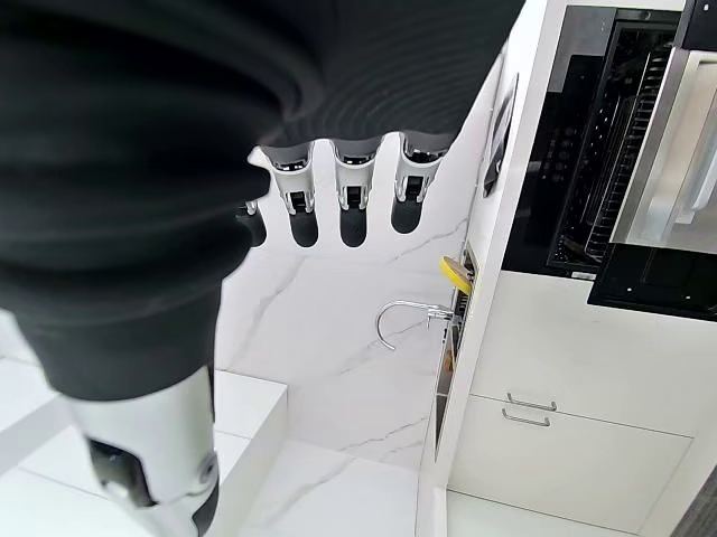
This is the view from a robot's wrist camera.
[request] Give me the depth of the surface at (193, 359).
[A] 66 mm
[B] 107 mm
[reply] A
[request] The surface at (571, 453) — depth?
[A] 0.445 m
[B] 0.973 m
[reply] B
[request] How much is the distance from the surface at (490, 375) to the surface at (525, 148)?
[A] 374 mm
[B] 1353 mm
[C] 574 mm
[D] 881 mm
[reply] C
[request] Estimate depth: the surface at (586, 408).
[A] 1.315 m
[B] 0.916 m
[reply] B
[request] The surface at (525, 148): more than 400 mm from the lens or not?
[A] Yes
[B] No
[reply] A
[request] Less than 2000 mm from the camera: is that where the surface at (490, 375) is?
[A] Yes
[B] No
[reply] A
